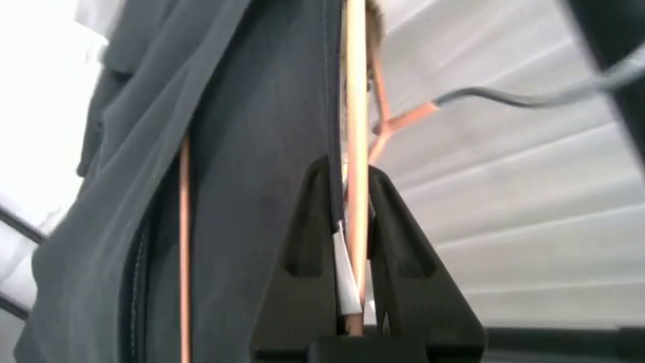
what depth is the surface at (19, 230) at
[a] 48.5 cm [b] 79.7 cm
b
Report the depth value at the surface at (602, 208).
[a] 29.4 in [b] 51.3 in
a
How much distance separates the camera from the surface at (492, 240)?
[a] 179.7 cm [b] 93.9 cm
b
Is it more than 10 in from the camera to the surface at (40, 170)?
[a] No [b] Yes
b
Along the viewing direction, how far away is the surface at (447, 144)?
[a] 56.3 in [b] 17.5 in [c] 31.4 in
c
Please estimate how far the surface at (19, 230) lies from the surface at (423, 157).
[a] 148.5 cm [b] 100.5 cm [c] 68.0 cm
b
